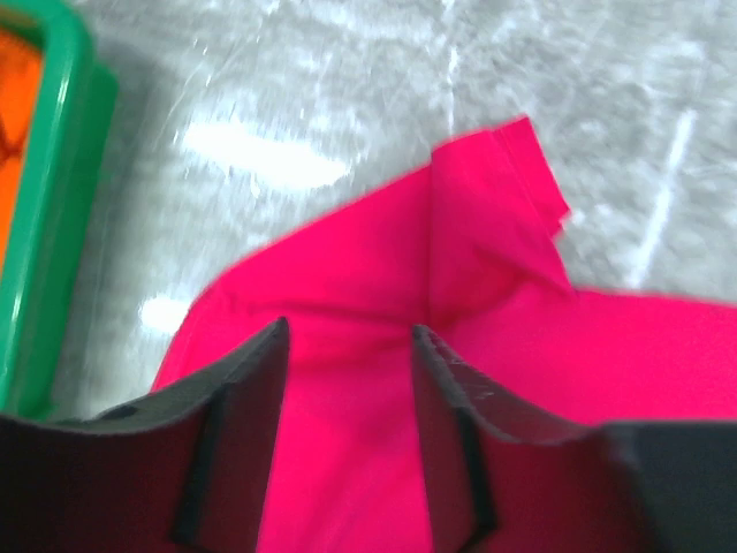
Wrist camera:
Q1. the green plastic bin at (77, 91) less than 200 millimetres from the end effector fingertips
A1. Yes

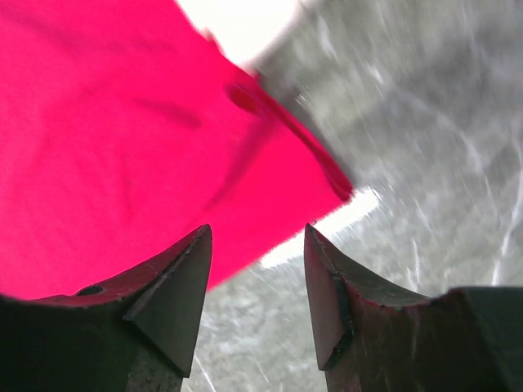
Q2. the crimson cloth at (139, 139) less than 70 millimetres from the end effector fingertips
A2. No

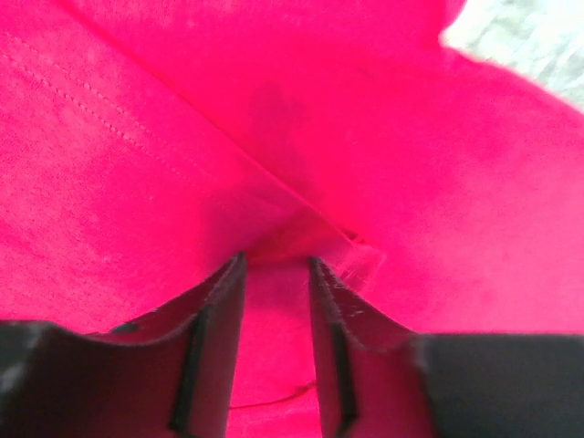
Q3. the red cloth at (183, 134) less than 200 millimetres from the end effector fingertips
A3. Yes

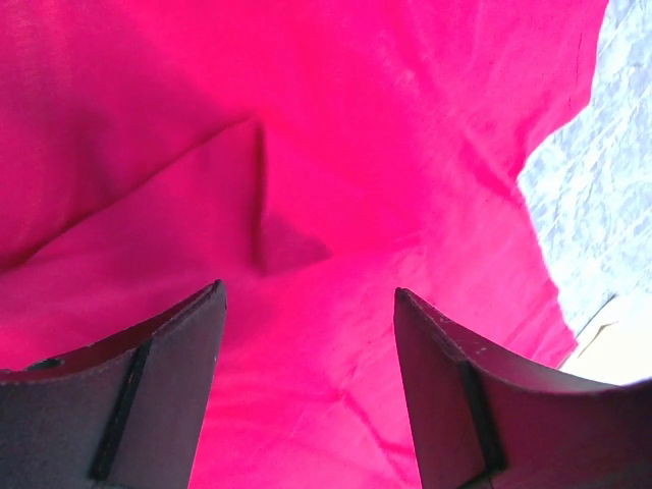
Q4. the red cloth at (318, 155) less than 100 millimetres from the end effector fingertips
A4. Yes

